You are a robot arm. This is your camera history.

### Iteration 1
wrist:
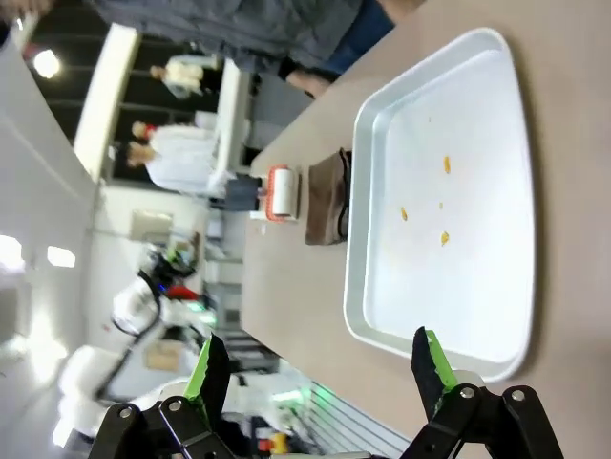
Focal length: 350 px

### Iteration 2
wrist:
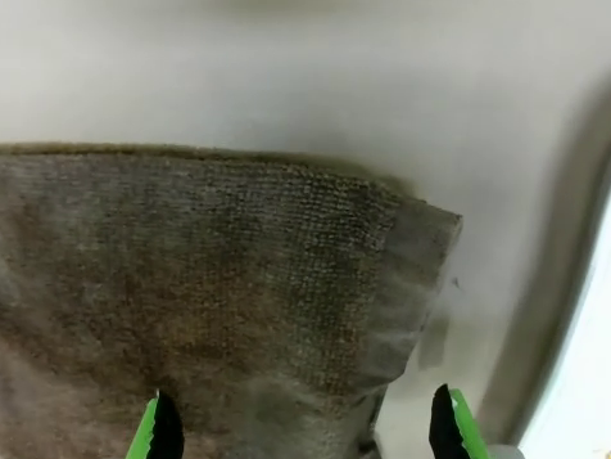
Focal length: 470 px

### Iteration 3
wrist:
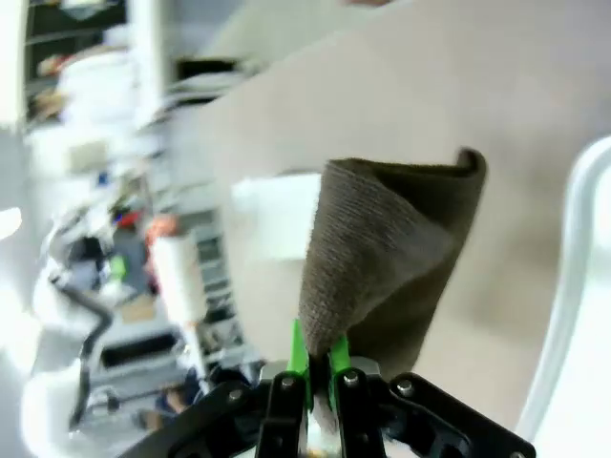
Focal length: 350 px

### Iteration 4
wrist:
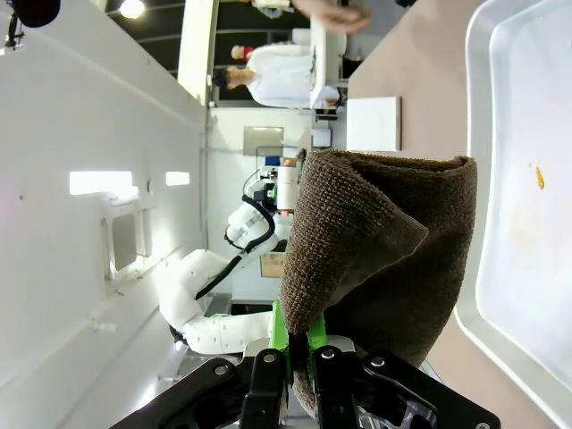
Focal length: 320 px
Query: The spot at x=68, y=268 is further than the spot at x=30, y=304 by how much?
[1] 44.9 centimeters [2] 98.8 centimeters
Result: [1] 44.9 centimeters
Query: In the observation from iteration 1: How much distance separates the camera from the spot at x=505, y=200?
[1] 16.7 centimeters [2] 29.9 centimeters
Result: [2] 29.9 centimeters
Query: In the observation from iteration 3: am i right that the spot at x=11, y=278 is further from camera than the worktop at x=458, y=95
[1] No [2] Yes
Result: [2] Yes
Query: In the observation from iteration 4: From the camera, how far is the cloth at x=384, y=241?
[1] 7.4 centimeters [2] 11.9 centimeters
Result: [2] 11.9 centimeters
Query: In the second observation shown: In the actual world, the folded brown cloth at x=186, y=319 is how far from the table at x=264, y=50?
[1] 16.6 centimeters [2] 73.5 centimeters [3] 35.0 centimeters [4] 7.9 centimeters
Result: [4] 7.9 centimeters
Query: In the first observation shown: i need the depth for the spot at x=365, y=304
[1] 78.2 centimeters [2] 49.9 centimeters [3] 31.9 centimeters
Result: [2] 49.9 centimeters
